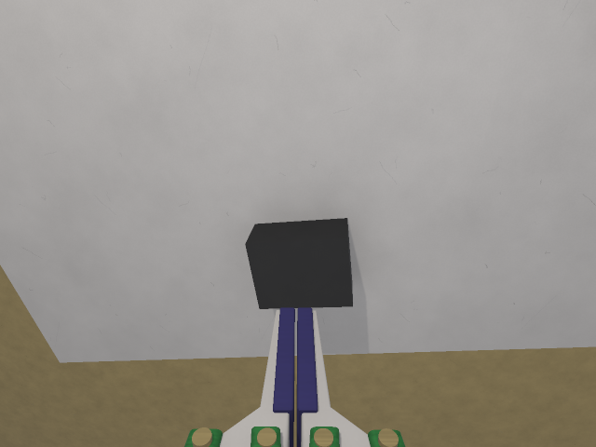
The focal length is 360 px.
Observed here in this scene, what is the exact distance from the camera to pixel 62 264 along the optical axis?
12.32 inches

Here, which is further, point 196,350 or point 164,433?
point 164,433

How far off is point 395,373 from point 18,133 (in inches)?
47.15

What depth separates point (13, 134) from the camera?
263 mm

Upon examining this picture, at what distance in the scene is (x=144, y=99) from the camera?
240 millimetres

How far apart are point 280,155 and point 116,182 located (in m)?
0.126

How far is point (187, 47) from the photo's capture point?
223 millimetres

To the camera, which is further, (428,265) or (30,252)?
(30,252)

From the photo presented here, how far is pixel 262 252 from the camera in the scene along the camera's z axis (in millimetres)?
248

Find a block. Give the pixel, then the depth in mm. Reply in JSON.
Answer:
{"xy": [301, 264], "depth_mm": 248}

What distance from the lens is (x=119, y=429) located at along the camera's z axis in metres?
1.509

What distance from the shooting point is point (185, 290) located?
0.310 meters

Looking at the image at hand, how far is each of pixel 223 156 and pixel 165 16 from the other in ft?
0.293

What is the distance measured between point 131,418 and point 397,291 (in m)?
1.577

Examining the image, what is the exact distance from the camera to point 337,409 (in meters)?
1.296

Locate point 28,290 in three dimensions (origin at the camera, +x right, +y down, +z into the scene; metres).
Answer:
(-0.246, 0.061, 0.331)

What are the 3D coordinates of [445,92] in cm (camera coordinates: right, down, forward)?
(8.8, -7.8, 21.8)

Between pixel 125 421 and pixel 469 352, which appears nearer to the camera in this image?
pixel 469 352
